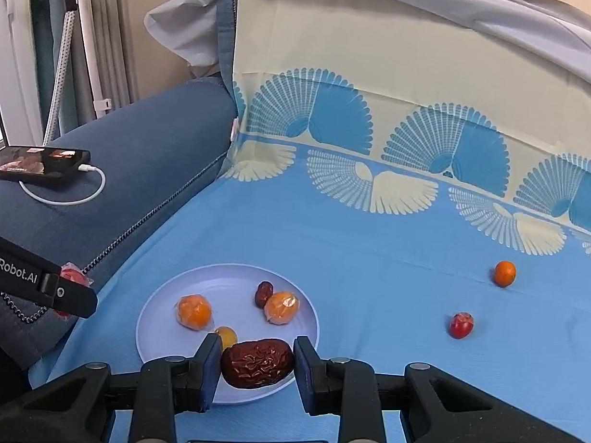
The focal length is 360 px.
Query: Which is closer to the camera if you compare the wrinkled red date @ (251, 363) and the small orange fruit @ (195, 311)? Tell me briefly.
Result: The wrinkled red date, by the look of it.
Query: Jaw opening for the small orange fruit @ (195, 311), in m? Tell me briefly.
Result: Roughly 0.037 meters.
